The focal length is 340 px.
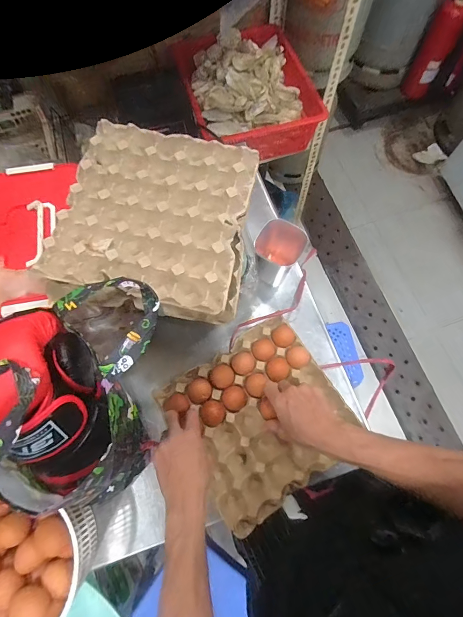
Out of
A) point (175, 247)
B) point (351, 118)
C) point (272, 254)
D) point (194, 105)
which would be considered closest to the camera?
point (175, 247)

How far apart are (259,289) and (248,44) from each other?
0.887 meters

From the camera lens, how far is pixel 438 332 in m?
1.513

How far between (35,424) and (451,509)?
1.588ft

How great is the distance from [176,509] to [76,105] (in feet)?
3.876

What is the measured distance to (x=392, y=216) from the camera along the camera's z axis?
5.464 feet

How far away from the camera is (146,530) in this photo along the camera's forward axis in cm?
59.8

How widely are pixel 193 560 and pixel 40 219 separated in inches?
23.56

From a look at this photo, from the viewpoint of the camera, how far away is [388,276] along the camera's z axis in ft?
5.268

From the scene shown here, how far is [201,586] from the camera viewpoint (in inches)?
15.71

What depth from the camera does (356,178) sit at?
1.775 m

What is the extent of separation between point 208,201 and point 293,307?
30.2 cm

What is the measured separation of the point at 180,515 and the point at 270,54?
1286mm

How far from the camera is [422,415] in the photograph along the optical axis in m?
1.387

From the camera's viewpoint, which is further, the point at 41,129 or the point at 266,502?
the point at 41,129

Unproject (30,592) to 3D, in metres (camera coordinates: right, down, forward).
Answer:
(-0.283, 0.399, 0.479)

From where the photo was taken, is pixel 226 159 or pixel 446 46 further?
pixel 446 46

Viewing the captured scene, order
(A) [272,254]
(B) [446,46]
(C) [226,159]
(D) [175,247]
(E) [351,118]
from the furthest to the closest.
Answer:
(E) [351,118] > (B) [446,46] > (A) [272,254] > (C) [226,159] > (D) [175,247]

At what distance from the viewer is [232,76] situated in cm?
104.9

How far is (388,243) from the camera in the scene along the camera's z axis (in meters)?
1.624

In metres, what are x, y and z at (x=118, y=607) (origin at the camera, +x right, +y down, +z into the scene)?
(-0.328, 0.867, 0.989)

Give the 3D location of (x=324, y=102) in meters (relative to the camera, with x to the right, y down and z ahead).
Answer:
(0.275, -0.609, 1.009)

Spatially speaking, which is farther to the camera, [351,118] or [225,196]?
[351,118]
